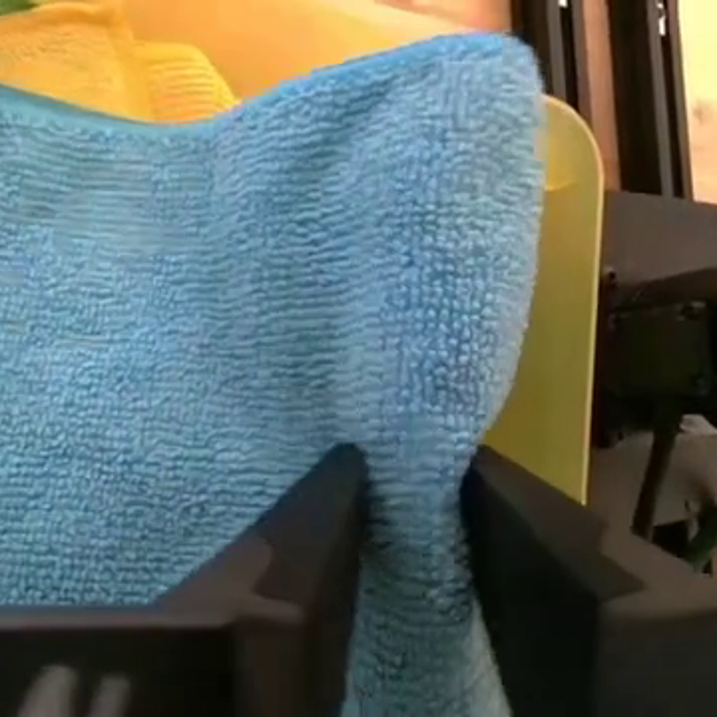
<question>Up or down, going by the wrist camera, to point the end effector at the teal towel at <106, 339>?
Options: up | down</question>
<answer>up</answer>
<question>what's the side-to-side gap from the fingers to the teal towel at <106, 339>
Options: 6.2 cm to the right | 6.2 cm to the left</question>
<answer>6.2 cm to the left</answer>
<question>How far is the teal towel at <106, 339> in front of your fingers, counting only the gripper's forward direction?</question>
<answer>3.0 cm</answer>
